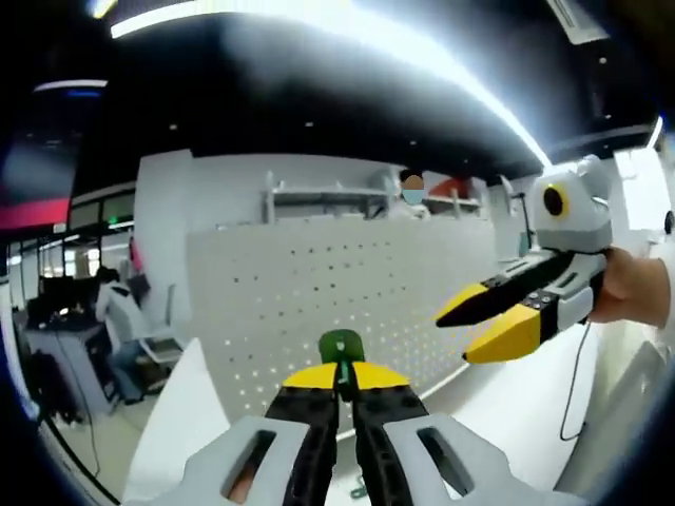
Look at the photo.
- I want the one farther from the camera, the spot at [257, 81] or the spot at [445, 283].
- Of the spot at [257, 81] and the spot at [445, 283], the one with the larger depth is the spot at [257, 81].
- Determine the distance from the spot at [380, 359] to the spot at [178, 195]. [mm]
- Straight-line distance, the spot at [380, 359] to the spot at [178, 195]: 2751 millimeters.
- The spot at [192, 390] — depth, in mm?
- From the lens, the spot at [192, 390] is about 437 millimeters away.
- At what distance from the camera does the spot at [465, 288] appear, in mm?
- From the viewpoint of this photo, the spot at [465, 288] is 456 millimeters away.
- Who's farther from the camera here, the spot at [178, 195] or the spot at [380, 359]?
- Of the spot at [178, 195] and the spot at [380, 359], the camera is farther from the spot at [178, 195].
- Judging from the image, how far is the spot at [465, 288] from the spot at [445, 283], in mm?
- The distance of the spot at [465, 288] from the spot at [445, 283] is about 83 millimeters.
